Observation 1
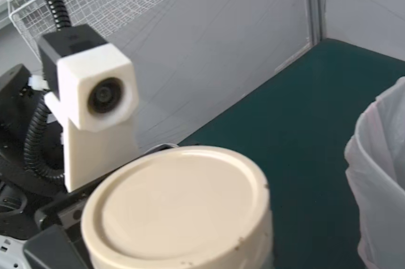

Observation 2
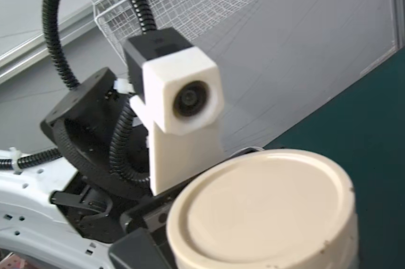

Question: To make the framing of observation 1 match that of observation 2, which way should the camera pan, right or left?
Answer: left

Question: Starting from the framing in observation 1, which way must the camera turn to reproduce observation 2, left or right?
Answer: left

